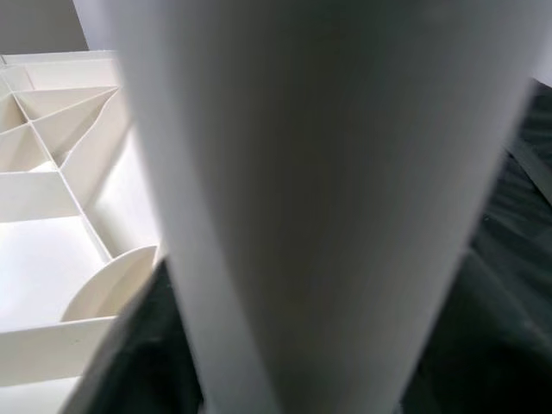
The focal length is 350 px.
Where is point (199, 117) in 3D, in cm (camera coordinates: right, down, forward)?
(-1.1, -1.2, 5.0)

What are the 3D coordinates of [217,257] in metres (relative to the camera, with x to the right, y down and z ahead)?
(-0.010, 0.010, 0.062)

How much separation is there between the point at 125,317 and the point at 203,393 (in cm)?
2.3

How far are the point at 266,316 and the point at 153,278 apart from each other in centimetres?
2.3

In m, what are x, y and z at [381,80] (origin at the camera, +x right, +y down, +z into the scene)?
(0.014, -0.016, 0.045)

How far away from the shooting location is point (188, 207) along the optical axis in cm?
5.9

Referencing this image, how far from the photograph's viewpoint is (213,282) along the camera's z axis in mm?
65

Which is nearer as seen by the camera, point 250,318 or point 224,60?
point 224,60

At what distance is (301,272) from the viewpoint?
60mm

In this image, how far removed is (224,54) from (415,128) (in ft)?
0.092

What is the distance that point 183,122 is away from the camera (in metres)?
0.050

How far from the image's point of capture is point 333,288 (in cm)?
6.1

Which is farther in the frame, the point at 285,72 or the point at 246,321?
the point at 246,321

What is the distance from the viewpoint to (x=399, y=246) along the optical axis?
0.059m

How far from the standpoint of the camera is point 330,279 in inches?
2.38

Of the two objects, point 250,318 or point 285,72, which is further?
point 250,318

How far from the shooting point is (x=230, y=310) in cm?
6.6

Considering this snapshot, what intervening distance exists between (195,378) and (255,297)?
2.0 centimetres

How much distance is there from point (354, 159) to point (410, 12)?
0.019 meters

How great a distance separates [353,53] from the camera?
4.3 centimetres
